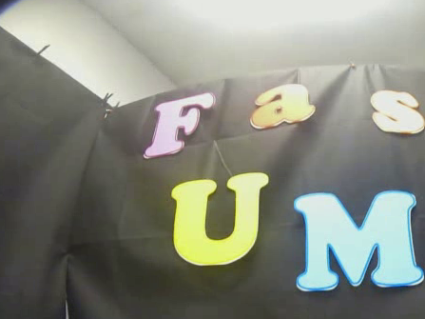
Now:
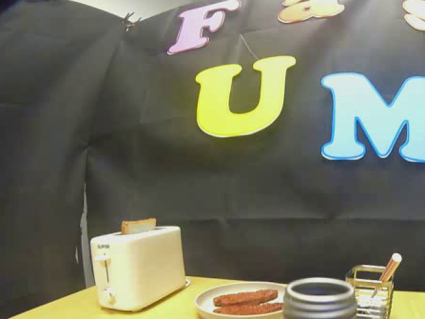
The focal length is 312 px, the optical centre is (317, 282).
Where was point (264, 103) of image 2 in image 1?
[240, 229]
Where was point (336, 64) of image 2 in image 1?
[307, 181]
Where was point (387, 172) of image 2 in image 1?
[361, 299]
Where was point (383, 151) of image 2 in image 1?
[356, 279]
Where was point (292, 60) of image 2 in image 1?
[264, 178]
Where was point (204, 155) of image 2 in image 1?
[184, 279]
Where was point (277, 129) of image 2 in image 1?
[252, 257]
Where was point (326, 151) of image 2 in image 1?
[301, 283]
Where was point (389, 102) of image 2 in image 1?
[359, 224]
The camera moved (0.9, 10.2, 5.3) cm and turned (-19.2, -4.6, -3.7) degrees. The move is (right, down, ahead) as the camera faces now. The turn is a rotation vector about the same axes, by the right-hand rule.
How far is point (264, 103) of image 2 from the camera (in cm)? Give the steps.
Match in image 1: (240, 229)
Lens distortion: too large to triangulate
Depth by eye ≈ 71.5 cm
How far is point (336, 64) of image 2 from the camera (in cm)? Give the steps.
Match in image 1: (307, 181)
Lens distortion: too large to triangulate
Depth by eye ≈ 63.8 cm
